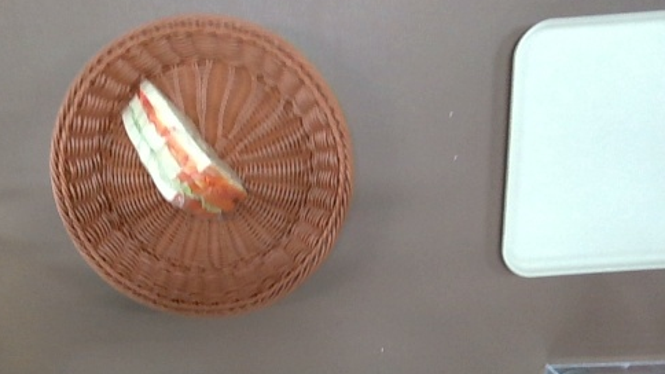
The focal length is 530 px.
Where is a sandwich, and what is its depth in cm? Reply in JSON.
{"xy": [182, 158], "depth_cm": 45.2}
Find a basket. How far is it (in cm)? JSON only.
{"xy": [85, 217], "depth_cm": 54.4}
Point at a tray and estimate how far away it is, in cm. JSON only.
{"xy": [609, 150], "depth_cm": 55.5}
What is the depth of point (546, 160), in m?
0.559
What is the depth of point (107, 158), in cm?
55.7
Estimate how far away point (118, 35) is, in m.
0.533
